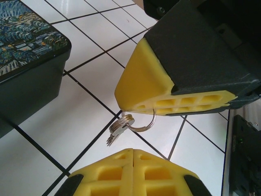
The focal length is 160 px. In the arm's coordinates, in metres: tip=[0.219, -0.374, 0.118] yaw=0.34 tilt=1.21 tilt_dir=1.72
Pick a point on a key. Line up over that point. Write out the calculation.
Key: at (118, 131)
Where the gripper would land: (85, 191)
Offset right in the image ≈ -0.010 m (measured parallel to the ground, though from here the point appears right of the landing spot)
Offset up in the image ≈ 0.013 m
Image right, in the arm's axes = (cos(yaw), sin(yaw)) = (cos(0.34), sin(0.34)) = (0.943, 0.333)
Image up, in the arm's axes = (-sin(yaw), cos(yaw)) = (-0.333, 0.943)
Move = offset right * image right + offset up * image up = -0.010 * (0.943, 0.333) + 0.013 * (-0.333, 0.943) = (-0.014, 0.009) m
New position = tip + move = (0.219, -0.374) + (-0.014, 0.009) = (0.205, -0.365) m
Length of the move = sqrt((-0.014)^2 + 0.009^2) = 0.017 m
Lined up before the move (within 0.02 m)? 0.017 < 0.02, so yes
